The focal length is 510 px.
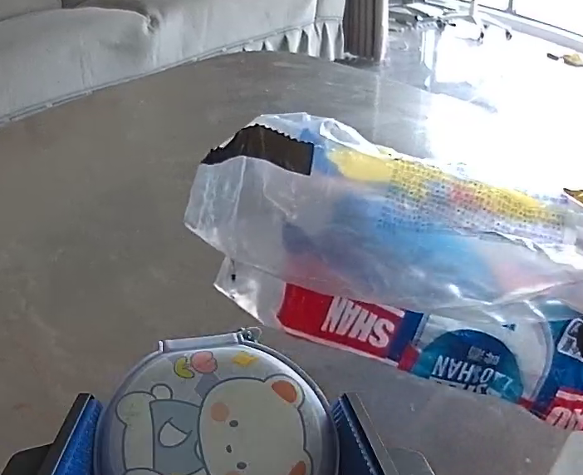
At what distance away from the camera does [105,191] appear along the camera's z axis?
448 mm

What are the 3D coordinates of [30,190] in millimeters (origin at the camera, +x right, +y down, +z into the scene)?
(-253, -51, 453)

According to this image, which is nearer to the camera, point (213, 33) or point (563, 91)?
point (213, 33)

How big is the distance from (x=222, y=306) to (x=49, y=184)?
0.830 feet

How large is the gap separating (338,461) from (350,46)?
2295mm

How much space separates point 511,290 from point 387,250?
5.1 centimetres

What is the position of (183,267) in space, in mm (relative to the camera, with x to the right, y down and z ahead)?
(-78, 21, 361)

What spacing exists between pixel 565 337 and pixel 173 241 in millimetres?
287

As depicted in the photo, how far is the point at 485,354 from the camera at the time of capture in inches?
8.06

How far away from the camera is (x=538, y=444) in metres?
0.248

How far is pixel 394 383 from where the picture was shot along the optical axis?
28.3 centimetres

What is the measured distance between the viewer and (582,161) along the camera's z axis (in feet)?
5.258

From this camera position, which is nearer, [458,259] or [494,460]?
[458,259]

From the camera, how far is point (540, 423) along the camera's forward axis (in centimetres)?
25.9

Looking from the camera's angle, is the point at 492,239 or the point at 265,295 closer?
the point at 492,239

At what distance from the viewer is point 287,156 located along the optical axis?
19.1cm

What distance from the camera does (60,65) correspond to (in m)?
1.188

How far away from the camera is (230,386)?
11.2cm

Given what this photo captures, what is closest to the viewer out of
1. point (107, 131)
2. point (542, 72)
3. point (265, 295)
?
point (265, 295)

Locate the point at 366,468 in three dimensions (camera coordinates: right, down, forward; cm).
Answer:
(1.6, 4.4, 9.2)

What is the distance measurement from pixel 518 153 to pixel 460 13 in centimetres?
317.9

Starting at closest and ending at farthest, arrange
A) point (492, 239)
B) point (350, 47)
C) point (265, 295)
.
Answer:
point (492, 239) < point (265, 295) < point (350, 47)

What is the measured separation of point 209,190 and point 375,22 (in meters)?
2.146
